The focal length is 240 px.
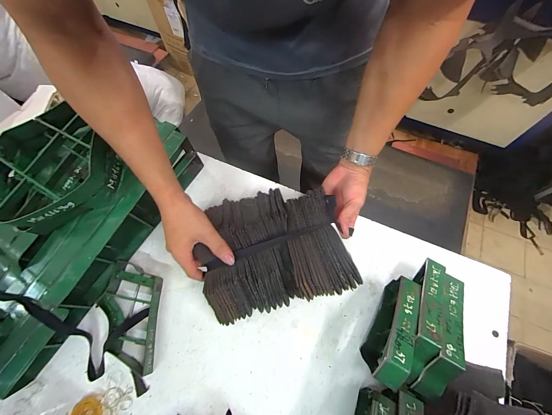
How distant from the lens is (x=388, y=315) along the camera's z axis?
41.1 cm

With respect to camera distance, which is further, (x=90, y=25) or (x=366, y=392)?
(x=366, y=392)

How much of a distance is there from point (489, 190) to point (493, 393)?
1.456m

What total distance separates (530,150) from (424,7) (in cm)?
175.2

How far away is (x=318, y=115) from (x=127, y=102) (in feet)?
1.100

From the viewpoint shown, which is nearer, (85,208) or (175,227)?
(175,227)

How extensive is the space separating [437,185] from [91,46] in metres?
1.451

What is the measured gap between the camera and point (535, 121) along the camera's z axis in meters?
1.187

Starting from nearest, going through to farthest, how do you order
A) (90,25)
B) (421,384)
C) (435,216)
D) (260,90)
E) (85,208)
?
(90,25) → (421,384) → (85,208) → (260,90) → (435,216)

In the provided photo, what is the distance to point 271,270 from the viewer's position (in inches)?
15.15

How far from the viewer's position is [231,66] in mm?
454

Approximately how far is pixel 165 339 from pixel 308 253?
0.298 meters

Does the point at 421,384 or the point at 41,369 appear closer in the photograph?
the point at 421,384

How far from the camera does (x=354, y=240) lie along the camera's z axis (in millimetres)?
489

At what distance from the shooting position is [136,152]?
0.330m

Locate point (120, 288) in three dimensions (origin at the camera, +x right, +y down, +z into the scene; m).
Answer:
(-0.301, 0.155, 0.460)

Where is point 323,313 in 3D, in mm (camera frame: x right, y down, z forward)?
(85, 190, 428)

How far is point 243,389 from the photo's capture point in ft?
1.265

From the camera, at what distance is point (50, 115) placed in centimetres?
44.2

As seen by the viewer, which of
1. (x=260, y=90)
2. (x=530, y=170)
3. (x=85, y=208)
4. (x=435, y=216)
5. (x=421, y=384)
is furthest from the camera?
(x=530, y=170)

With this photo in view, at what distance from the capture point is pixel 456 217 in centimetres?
117.2

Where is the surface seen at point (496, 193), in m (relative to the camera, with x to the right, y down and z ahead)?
(1.305, -0.082, 1.408)

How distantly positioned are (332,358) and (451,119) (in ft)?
4.943
